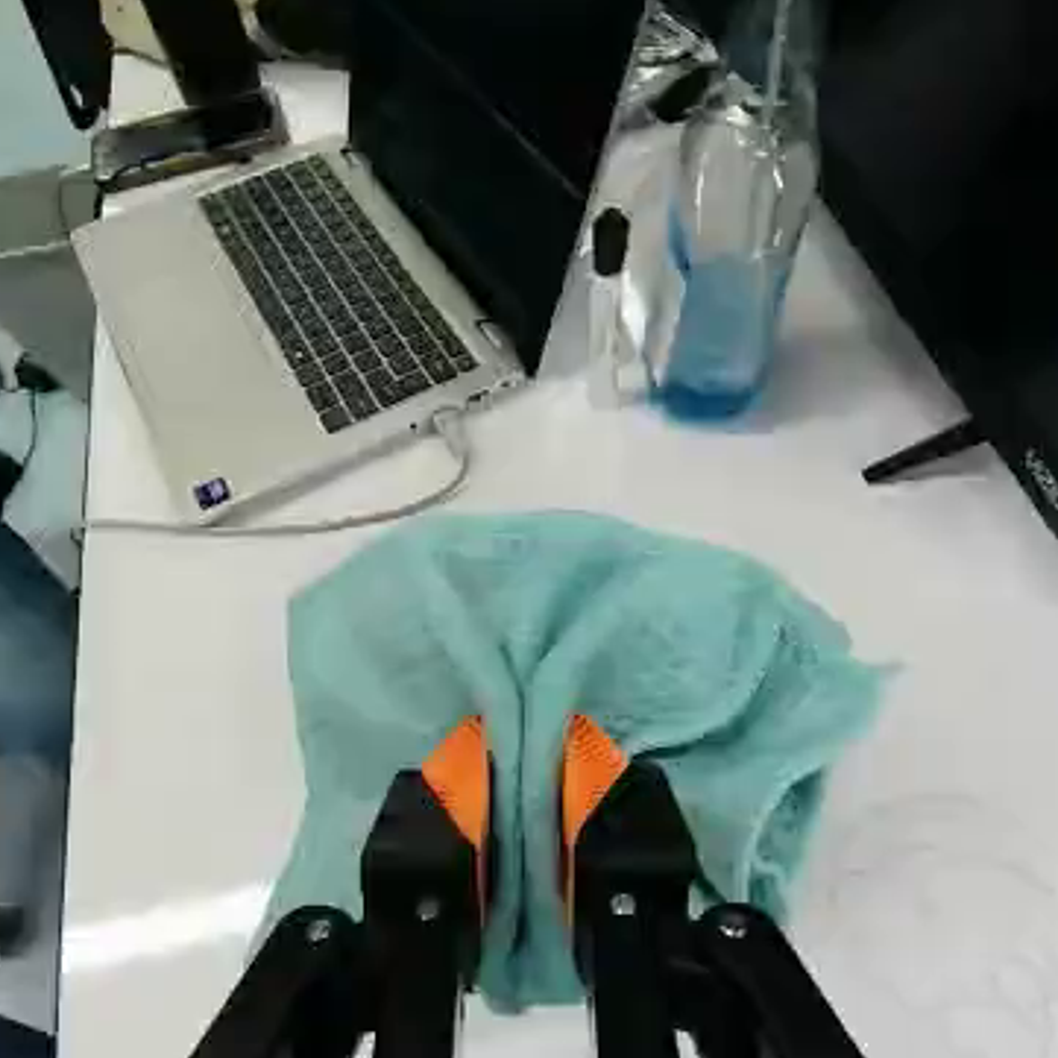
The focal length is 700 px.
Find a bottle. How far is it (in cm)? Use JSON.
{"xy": [748, 142], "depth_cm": 30.0}
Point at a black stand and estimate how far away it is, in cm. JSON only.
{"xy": [965, 435], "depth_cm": 36.5}
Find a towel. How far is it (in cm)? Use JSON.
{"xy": [508, 619], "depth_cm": 19.3}
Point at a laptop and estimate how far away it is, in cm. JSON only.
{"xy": [306, 303], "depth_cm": 46.1}
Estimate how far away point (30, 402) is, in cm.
154.0
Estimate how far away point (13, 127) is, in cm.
207.2
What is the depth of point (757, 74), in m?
0.28
